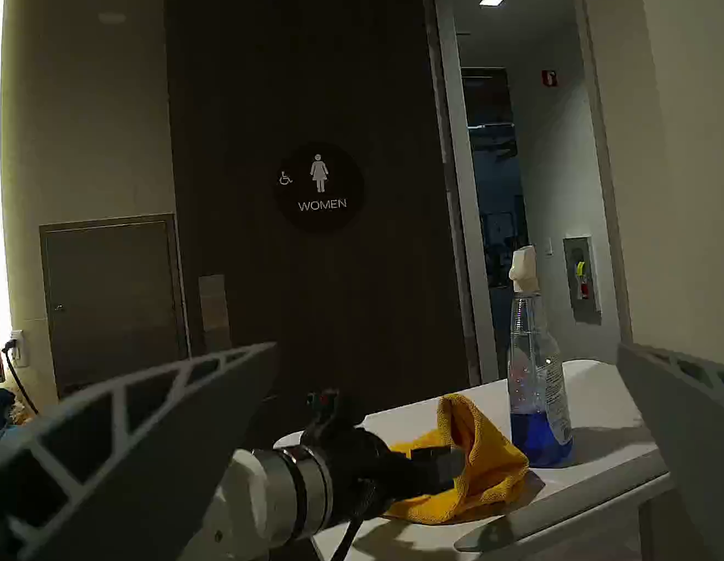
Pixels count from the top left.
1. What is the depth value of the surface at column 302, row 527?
Along the camera's viewing axis, the surface at column 302, row 527 is 0.42m out.
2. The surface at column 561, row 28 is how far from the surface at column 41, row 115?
Measured in 3D, the distance from the surface at column 41, row 115 to the surface at column 561, row 28 is 3.25m.
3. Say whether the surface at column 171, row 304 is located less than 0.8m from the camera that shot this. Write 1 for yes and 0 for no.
0
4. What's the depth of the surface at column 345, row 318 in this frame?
From the viewpoint of this photo, the surface at column 345, row 318 is 1.82m away.
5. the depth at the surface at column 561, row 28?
The z-distance from the camera to the surface at column 561, row 28 is 3.45m.
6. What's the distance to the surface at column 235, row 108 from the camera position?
From the viewpoint of this photo, the surface at column 235, row 108 is 1.69m away.
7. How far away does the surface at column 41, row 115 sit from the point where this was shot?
The camera sees the surface at column 41, row 115 at a depth of 1.74m.
